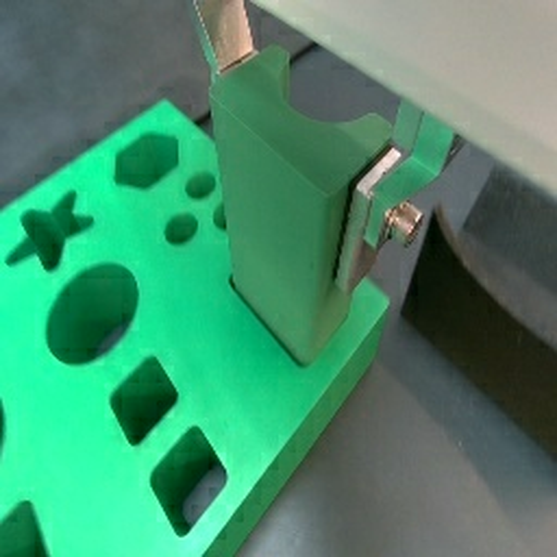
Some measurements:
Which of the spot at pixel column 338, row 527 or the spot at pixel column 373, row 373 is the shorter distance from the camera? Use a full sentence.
Comparing how far the spot at pixel column 338, row 527 and the spot at pixel column 373, row 373 are from the camera, the nearer is the spot at pixel column 338, row 527.
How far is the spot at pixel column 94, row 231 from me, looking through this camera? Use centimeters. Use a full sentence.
The estimated depth of the spot at pixel column 94, row 231 from the camera is 22.8 cm.
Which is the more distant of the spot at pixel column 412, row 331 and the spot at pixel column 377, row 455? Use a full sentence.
Comparing the spot at pixel column 412, row 331 with the spot at pixel column 377, row 455, the object at greater depth is the spot at pixel column 412, row 331.
